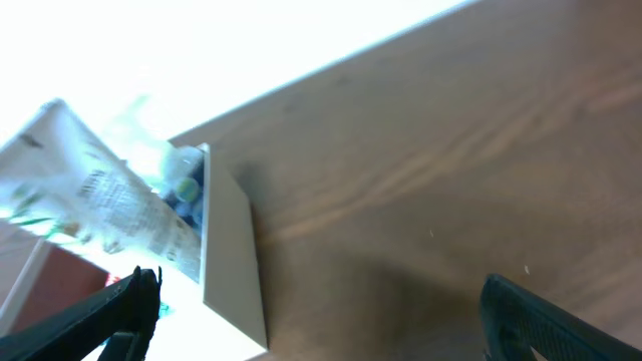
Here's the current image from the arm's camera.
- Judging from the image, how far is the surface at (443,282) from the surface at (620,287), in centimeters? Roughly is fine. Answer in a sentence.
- The distance is about 11 centimetres.
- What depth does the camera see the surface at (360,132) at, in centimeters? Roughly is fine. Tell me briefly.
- 41 centimetres.
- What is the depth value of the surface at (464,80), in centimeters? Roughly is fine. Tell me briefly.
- About 41 centimetres from the camera.
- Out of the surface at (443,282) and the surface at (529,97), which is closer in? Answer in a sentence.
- The surface at (443,282) sits closer.
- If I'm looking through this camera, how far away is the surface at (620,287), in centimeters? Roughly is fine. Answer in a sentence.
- I'd estimate 20 centimetres.
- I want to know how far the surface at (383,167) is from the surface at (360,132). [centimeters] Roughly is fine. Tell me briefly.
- Roughly 8 centimetres in a straight line.
